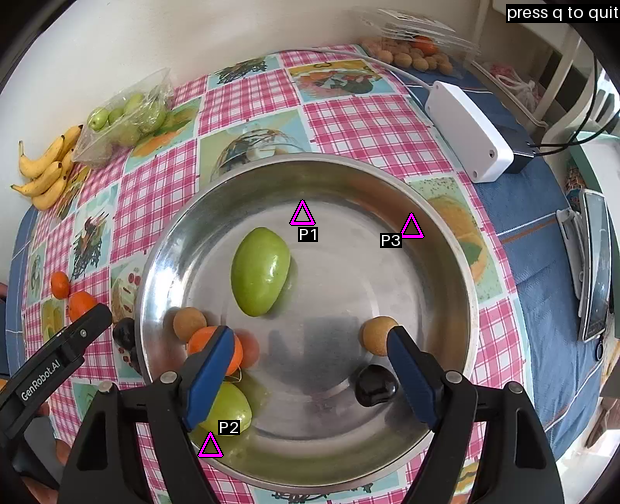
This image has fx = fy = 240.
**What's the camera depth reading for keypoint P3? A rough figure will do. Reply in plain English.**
The depth of keypoint P3 is 153 mm.

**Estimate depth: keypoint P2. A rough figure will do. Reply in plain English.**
Keypoint P2 sits 118 mm from the camera.

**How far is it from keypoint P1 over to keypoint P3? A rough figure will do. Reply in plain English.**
distance from keypoint P1 to keypoint P3 is roughly 82 mm

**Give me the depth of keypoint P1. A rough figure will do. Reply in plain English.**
Along the camera's viewing axis, keypoint P1 is 182 mm out.

